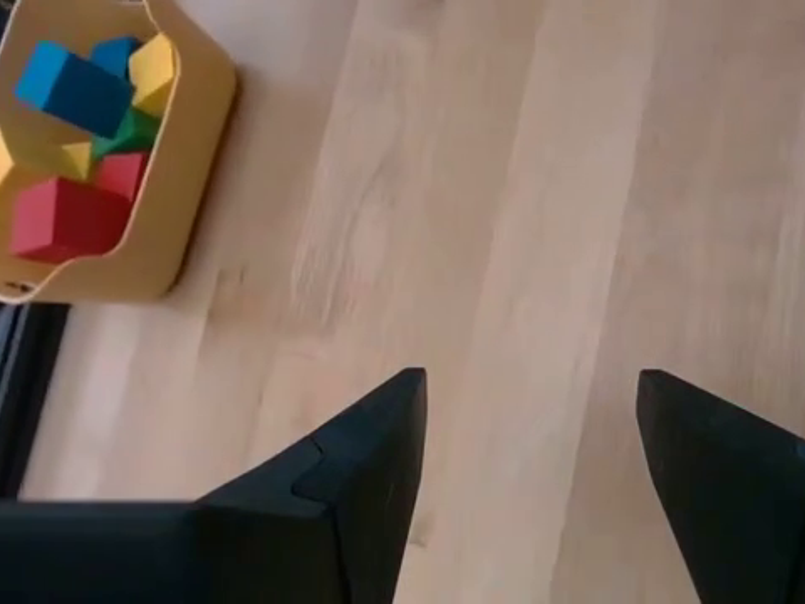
Given the yellow bin at (129, 275) and the small blue wooden block at (69, 89), the object closer to the gripper's fingertips is the yellow bin.
In image coordinates, the gripper lies on the following side of the green block at (136, 133): right.
The answer for where the yellow bin at (129, 275) is vertically in the image relative to the green block at (136, 133) is down.
